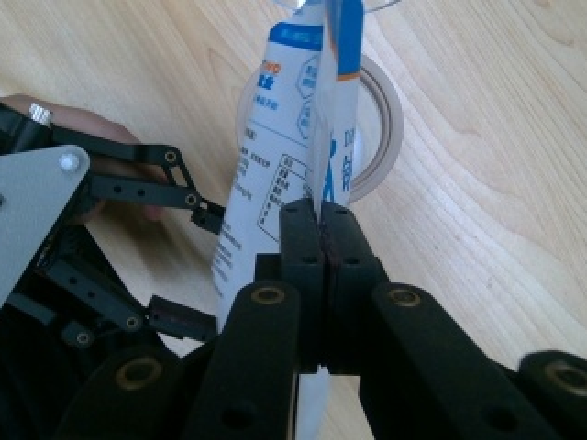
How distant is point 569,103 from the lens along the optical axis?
293mm

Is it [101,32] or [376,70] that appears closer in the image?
[376,70]

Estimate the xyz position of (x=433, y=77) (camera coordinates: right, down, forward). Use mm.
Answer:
(100, -101, 286)

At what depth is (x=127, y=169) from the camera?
0.604ft

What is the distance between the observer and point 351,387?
0.282 metres

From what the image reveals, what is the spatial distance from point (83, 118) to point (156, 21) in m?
0.114

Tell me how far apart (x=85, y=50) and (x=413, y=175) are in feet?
0.804

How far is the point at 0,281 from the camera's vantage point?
12.0 centimetres

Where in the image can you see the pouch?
(281, 156)

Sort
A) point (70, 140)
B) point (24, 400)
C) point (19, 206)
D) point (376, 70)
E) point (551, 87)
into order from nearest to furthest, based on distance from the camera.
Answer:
1. point (19, 206)
2. point (70, 140)
3. point (376, 70)
4. point (24, 400)
5. point (551, 87)

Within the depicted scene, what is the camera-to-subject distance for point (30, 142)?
136mm

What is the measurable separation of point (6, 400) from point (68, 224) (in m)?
0.167

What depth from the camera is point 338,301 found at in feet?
0.267

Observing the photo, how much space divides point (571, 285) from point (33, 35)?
0.419 meters

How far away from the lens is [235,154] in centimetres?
27.7

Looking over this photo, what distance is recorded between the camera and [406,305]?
0.236 feet

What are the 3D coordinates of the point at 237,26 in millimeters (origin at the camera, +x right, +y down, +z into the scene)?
(-39, -135, 277)

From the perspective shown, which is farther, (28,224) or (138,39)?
(138,39)
